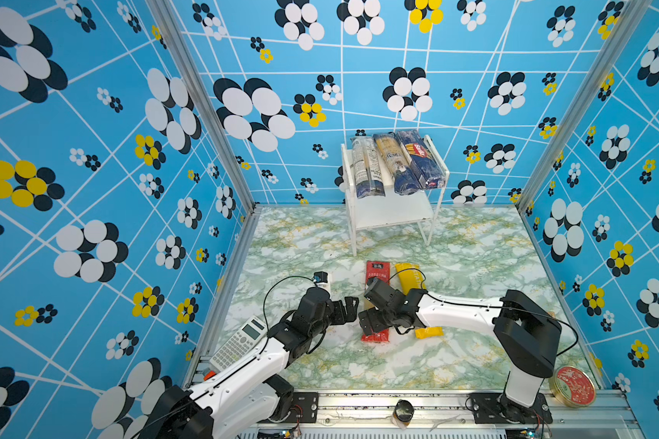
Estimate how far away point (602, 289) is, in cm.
84.3
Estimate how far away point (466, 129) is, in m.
0.992
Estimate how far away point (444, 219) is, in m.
1.181
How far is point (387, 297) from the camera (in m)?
0.686
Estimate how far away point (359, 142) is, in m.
0.903
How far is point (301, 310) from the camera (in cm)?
64.1
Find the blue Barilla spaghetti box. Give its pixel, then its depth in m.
(420, 156), 0.831 m
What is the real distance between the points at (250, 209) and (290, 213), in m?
0.194
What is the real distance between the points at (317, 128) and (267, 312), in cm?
65.1
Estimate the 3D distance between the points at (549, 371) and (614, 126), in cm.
73.3
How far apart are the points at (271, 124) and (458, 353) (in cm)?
95.8
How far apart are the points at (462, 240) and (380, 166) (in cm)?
47.5
